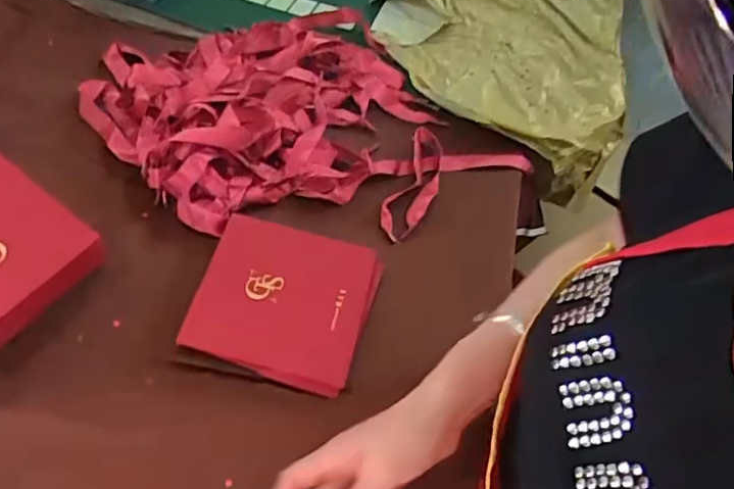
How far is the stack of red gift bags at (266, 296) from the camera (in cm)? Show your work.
Edge pixels: (203, 276), (363, 328)
Actual size ≈ 14.4 cm
Size in pixels = √((363 − 203)² + (328 − 276)²) = 168 px
Focal length ≈ 610 px
Distance from the camera = focal length × actual size ÷ size in pixels = 610 × 14.4 ÷ 168 = 52.3 cm
